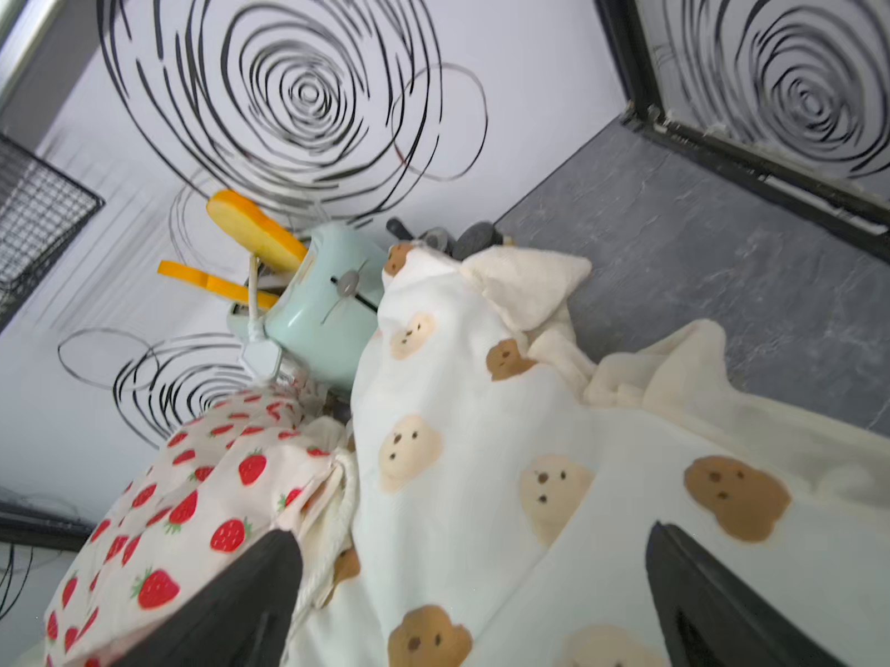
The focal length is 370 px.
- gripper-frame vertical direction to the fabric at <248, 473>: down
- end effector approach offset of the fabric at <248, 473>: 99 millimeters
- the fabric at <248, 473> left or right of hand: left
